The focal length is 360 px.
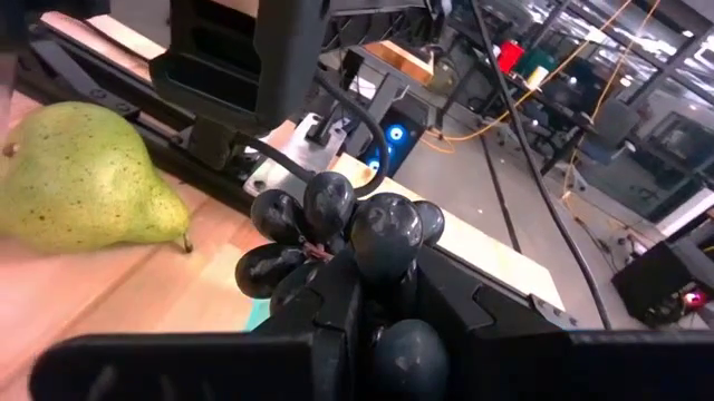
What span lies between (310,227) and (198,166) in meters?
0.20

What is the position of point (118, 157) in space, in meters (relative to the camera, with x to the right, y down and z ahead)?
(-0.119, -0.020, 0.182)

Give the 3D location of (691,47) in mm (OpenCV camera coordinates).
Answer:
(3385, -1519, 3634)

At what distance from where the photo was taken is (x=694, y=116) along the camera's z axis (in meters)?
3.80

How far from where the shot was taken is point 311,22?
0.08 meters

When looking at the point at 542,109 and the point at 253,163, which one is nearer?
the point at 253,163

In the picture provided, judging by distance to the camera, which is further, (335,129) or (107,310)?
(335,129)

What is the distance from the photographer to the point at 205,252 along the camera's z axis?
24.5 cm

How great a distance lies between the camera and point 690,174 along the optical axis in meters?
3.97

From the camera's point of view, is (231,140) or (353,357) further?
(231,140)

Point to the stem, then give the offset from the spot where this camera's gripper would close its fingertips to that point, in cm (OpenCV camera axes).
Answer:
(316, 250), offset (-2.3, -0.2, 0.7)

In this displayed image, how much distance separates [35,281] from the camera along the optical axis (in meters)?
0.18

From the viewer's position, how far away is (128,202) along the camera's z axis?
18.7cm

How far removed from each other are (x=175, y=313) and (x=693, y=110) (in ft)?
17.09

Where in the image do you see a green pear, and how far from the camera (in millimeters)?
(77, 177), 167 millimeters

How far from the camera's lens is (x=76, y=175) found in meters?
0.17

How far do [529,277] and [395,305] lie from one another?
0.41m

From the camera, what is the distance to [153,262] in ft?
0.72

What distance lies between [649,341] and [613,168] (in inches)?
200.44
